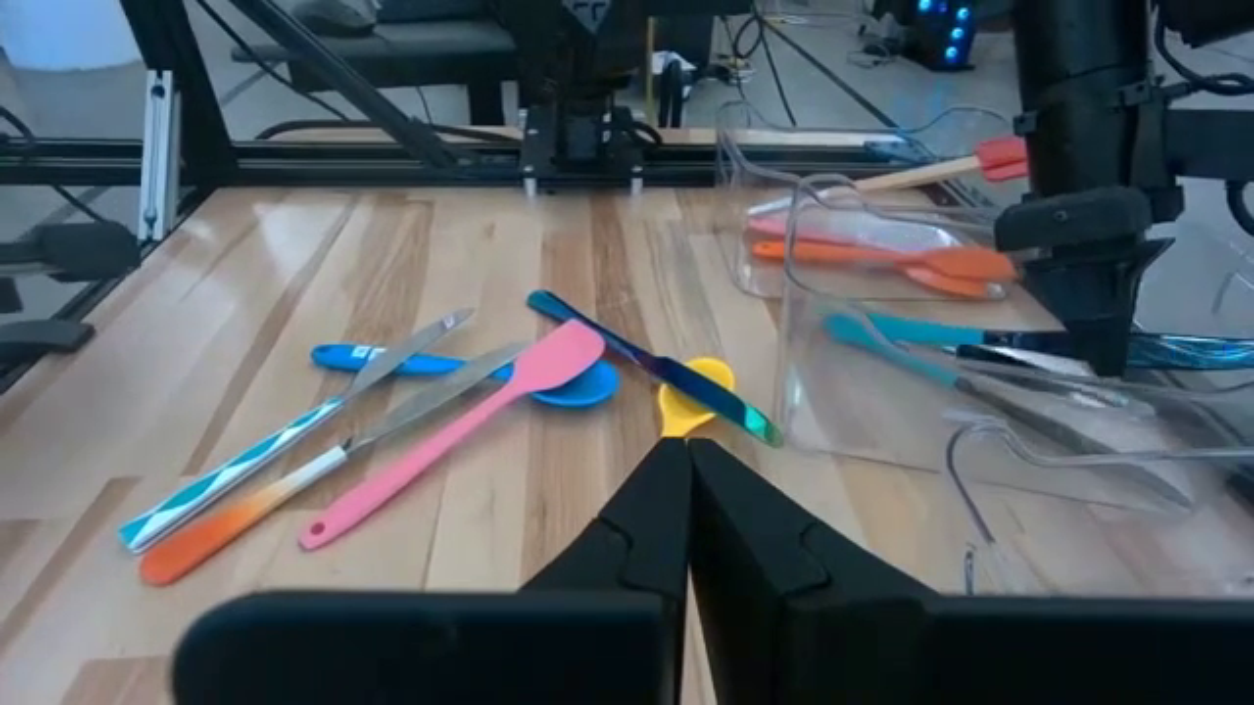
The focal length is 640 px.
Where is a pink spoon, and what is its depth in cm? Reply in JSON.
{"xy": [563, 353], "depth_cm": 40.6}
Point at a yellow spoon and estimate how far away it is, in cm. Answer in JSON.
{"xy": [686, 414], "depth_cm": 37.9}
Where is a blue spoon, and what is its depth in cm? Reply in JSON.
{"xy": [341, 355], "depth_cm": 40.9}
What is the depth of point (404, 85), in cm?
84.8
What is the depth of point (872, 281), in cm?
53.0
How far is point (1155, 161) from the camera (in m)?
0.315
